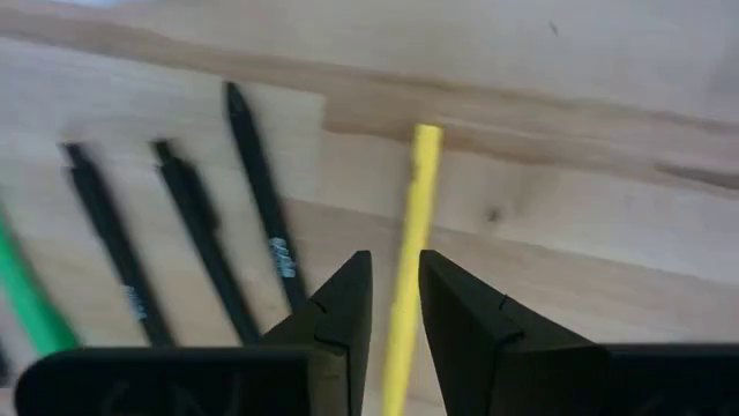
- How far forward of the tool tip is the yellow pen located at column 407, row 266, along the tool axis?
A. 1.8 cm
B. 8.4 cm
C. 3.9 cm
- C.
